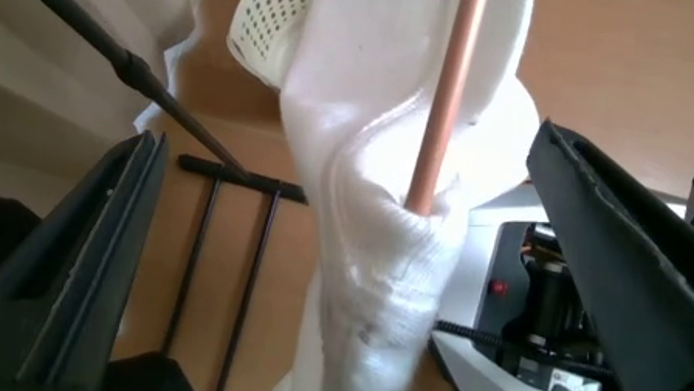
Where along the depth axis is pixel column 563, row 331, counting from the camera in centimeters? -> Somewhere near 105 centimetres.
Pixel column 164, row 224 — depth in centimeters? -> Pixel column 164, row 224 sits about 134 centimetres away.
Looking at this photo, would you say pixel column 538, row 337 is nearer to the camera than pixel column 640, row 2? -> yes
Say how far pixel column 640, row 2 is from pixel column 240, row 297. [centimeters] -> Close to 134 centimetres.
